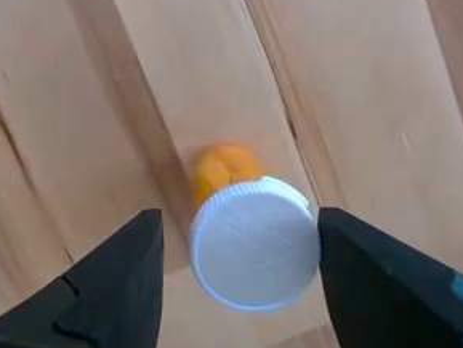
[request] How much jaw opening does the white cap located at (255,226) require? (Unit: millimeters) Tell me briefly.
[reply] The real-world width of the white cap located at (255,226) is close to 24 millimeters.
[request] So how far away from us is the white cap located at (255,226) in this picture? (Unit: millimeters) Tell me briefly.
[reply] The white cap located at (255,226) has a depth from the camera of 100 millimeters.
